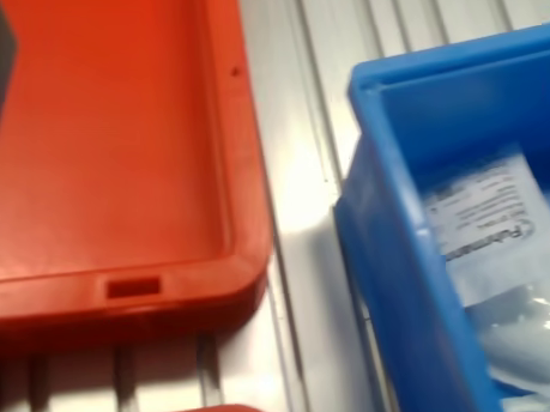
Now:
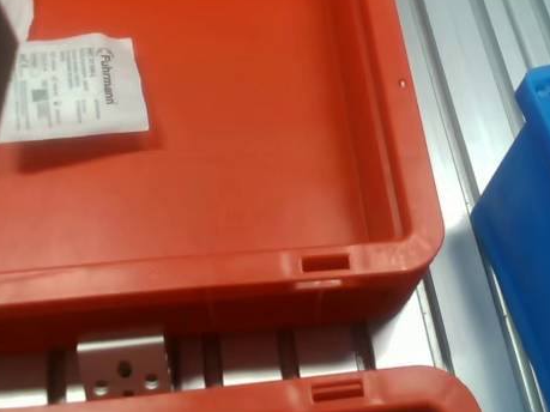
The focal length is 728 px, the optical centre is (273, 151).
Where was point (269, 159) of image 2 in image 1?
[114, 152]
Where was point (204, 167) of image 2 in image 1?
[40, 162]
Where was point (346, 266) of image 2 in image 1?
[158, 291]
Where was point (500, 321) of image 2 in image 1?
[359, 326]
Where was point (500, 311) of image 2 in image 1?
[360, 315]
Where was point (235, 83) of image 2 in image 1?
[80, 64]
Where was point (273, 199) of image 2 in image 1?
[117, 197]
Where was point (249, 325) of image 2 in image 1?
[76, 346]
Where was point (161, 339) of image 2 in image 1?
out of view
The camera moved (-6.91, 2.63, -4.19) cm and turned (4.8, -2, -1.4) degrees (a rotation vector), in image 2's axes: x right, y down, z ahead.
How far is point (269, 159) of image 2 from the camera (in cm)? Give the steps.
Match in image 1: (114, 152)
Lens distortion: small
Without the rotation = (114, 152) rotated by (-4.8, 2, 1.4) degrees = (139, 209)
Shift in x = 139 − 269 = -130 px
Pixels from centre = 139 − 273 = -134 px
Depth = (focal length × move right − pixels from centre × move ahead) / shift = (728 × (-6.91) − (-134) × (-4.19)) / (-130) = (-5030.48 − 561.46) / (-130) = -5591.94 / (-130) = 43.0 cm
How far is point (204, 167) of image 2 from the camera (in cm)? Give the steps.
Match in image 1: (40, 162)
Lens distortion: small
Without the rotation = (40, 162) rotated by (-4.8, 2, 1.4) degrees = (66, 217)
Shift in x = 66 − 204 = -138 px
Pixels from centre = 66 − 273 = -207 px
Depth = (focal length × move right − pixels from centre × move ahead) / shift = (728 × (-6.91) − (-207) × (-4.19)) / (-138) = (-5030.48 − 867.33) / (-138) = -5897.81 / (-138) = 42.7 cm
